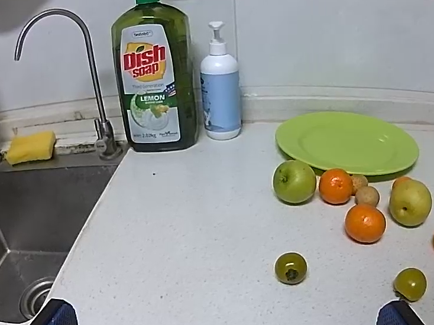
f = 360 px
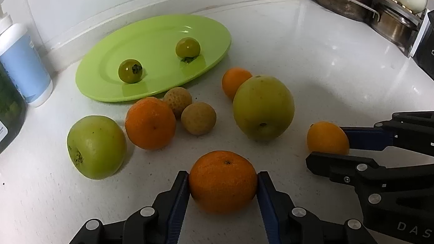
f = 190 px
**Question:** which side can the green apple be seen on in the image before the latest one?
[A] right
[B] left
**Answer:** [A] right

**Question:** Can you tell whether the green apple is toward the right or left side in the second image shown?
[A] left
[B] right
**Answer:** [A] left

